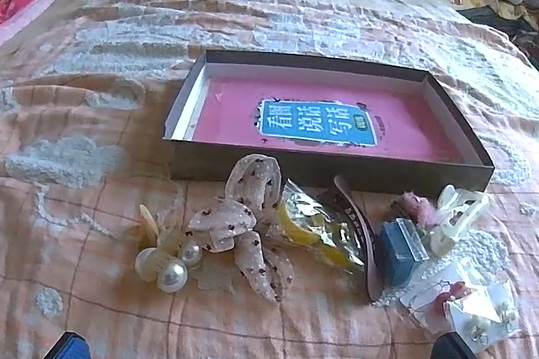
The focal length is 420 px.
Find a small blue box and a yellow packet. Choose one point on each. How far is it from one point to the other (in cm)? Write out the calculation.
Small blue box: pixel (403, 250), depth ≈ 28.8 cm
Yellow packet: pixel (315, 226), depth ≈ 30.3 cm
Gap in the image plane ≈ 6.6 cm
Depth gap = 30.3 − 28.8 = 1.5 cm
Straight-line distance = √(gap in the image plane² + depth gap²) = √(6.6² + 1.5²) = 6.8 cm
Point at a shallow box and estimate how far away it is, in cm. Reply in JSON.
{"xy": [328, 118], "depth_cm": 44.4}
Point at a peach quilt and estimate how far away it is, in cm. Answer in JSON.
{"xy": [258, 322], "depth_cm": 27.4}
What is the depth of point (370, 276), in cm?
28.3
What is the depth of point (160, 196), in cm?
34.6
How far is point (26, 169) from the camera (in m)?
0.357
